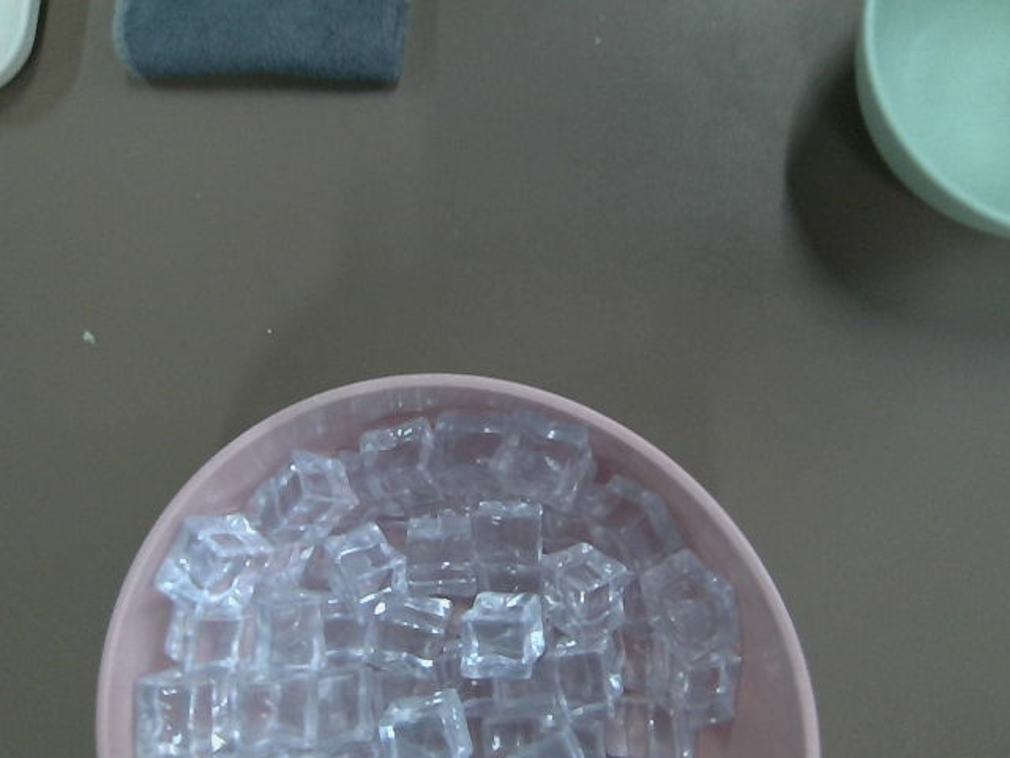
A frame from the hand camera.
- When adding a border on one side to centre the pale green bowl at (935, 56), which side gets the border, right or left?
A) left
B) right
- B) right
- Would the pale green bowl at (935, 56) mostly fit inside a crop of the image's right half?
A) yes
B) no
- A) yes
